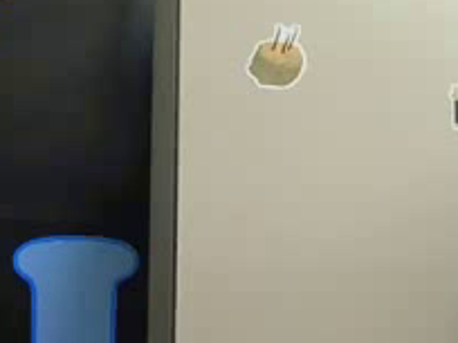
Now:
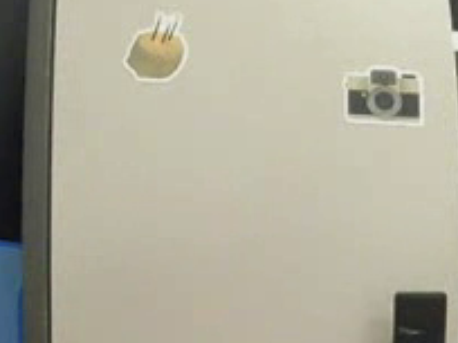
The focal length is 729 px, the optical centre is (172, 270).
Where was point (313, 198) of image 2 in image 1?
[423, 200]
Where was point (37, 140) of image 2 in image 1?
[165, 141]
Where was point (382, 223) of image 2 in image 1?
out of view
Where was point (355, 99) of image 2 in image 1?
out of view
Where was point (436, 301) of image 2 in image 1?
out of view
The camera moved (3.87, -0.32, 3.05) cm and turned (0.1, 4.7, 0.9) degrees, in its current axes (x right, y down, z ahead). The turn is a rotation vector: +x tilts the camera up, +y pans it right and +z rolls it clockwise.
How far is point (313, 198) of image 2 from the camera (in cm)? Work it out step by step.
Match in image 1: (423, 200)
Lens distortion: too large to triangulate
Depth by eye ≈ 42.4 cm
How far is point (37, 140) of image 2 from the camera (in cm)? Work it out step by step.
Match in image 1: (165, 141)
Lens distortion: too large to triangulate
Depth by eye ≈ 43.8 cm
